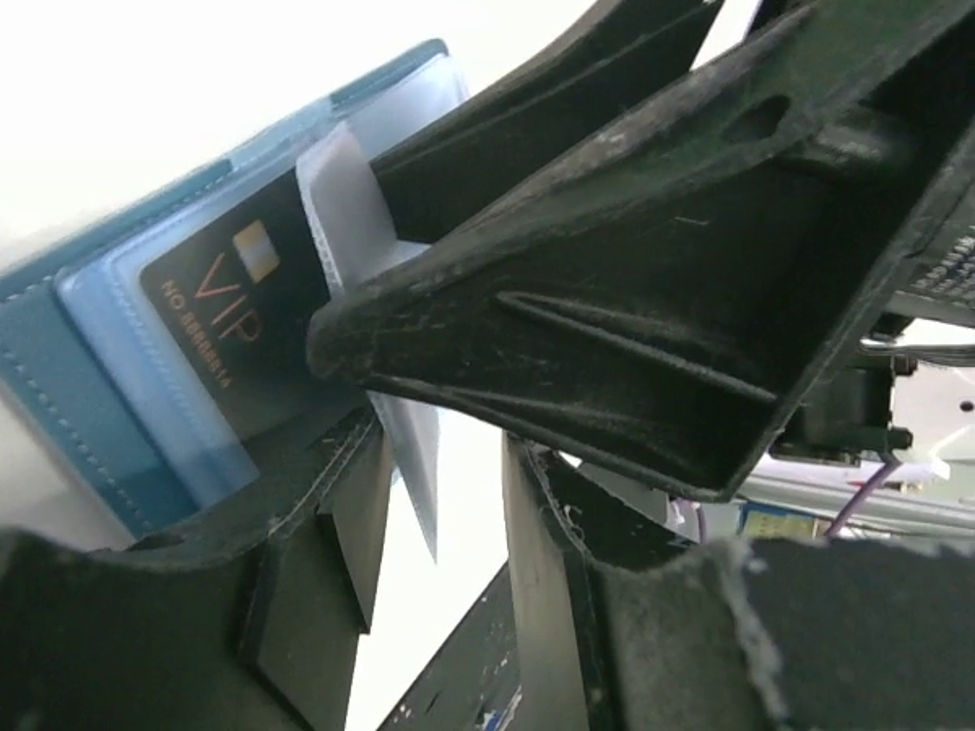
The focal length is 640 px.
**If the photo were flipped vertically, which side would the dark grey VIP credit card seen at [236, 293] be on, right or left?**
left

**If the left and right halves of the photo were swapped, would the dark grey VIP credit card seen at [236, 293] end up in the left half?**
no

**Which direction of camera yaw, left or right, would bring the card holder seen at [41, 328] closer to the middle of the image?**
left

